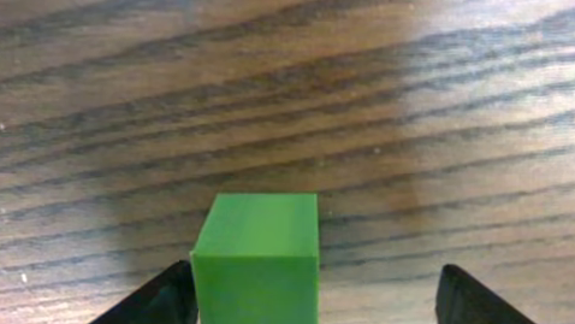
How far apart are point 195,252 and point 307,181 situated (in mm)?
35

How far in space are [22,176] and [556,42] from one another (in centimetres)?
13.4

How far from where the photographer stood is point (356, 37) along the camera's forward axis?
88 millimetres

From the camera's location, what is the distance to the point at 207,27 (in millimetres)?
88

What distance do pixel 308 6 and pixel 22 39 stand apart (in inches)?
2.51

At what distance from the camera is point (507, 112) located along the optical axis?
0.304 feet

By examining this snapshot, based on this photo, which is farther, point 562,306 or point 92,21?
point 562,306

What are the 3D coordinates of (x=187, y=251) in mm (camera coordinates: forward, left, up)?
(111, 28, -25)

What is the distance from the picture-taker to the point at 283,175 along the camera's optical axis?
10.1 cm

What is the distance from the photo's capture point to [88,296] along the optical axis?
11.8 centimetres

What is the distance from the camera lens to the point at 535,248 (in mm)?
107

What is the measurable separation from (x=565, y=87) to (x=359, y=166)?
0.174ft

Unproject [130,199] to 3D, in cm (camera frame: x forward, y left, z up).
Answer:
(10.5, 4.1, -1.0)

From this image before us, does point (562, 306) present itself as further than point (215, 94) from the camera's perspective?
Yes

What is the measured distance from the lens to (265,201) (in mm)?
98

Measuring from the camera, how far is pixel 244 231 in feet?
0.281

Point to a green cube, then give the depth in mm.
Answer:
[256, 270], 79 mm
